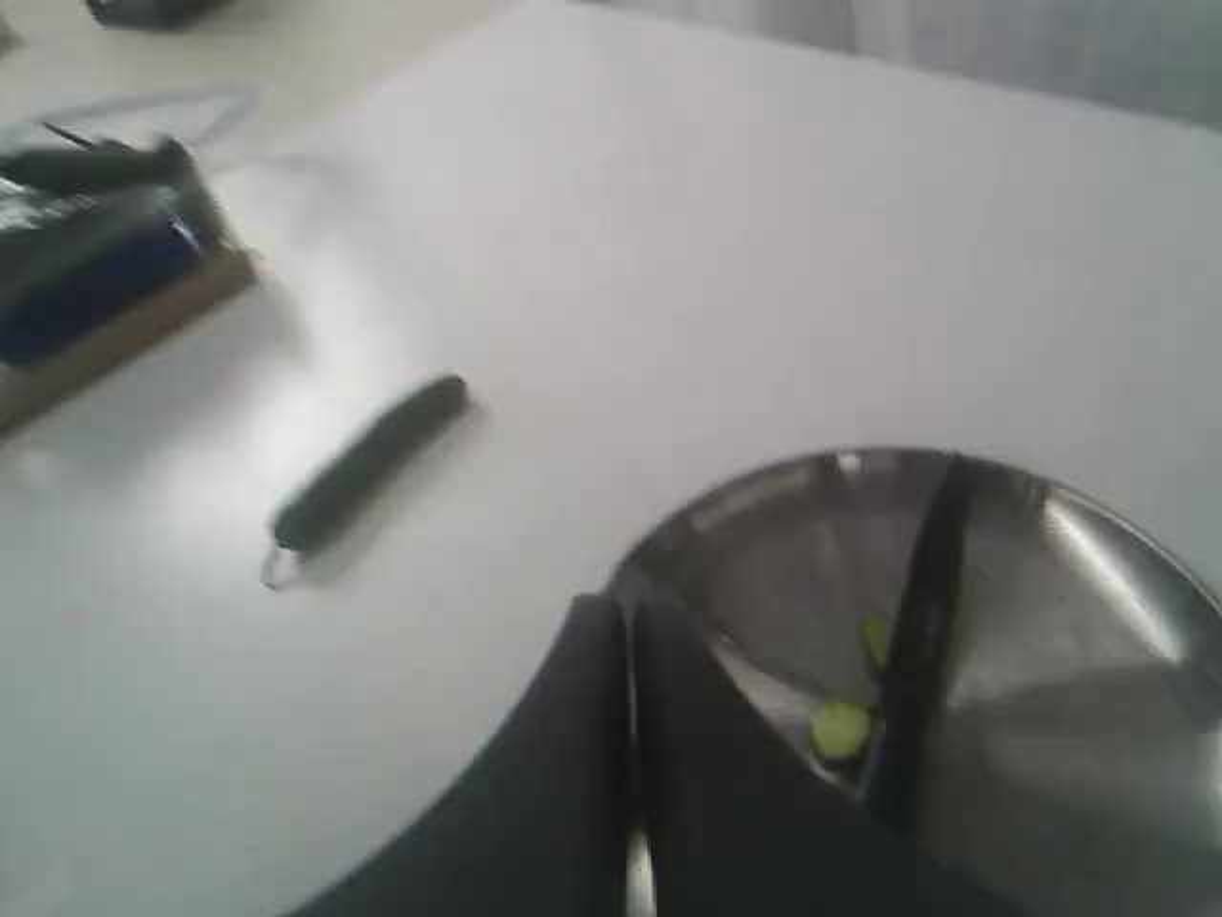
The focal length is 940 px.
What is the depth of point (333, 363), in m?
0.650
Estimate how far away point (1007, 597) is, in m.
0.390
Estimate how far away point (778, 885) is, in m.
0.060
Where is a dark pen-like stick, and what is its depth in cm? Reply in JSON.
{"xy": [369, 478], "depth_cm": 54.5}
